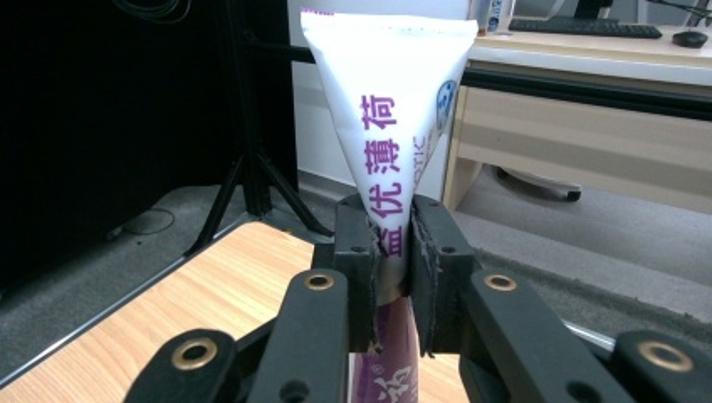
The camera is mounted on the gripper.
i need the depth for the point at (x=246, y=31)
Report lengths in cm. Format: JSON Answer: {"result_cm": 115.9}
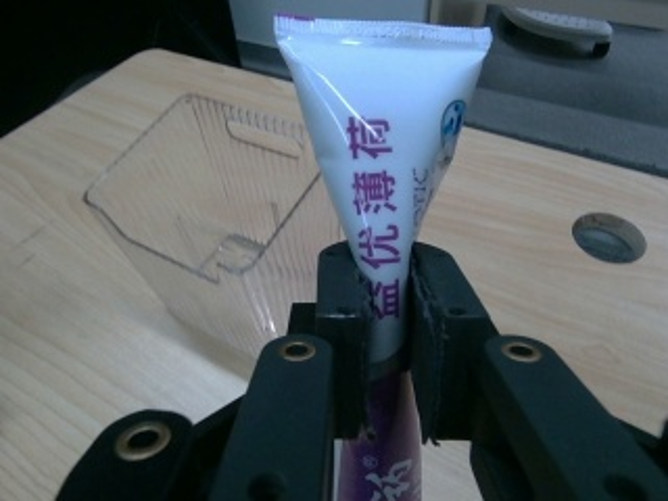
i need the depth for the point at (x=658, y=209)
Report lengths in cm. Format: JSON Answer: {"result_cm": 33.9}
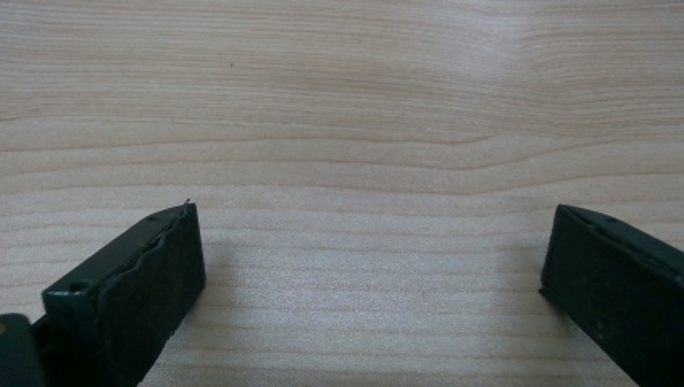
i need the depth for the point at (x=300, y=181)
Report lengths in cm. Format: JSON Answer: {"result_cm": 11.2}
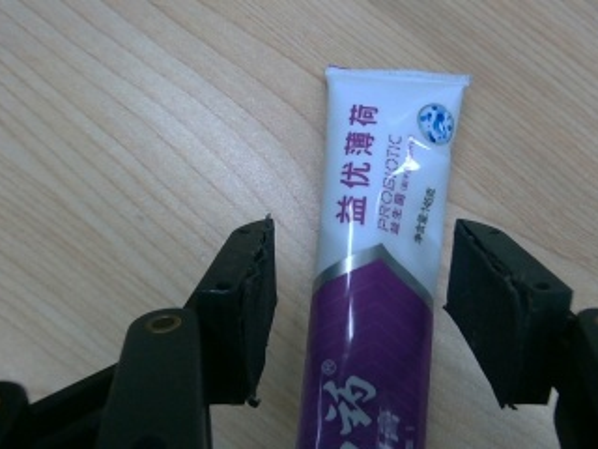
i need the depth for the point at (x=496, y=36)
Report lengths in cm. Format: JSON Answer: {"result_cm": 14.0}
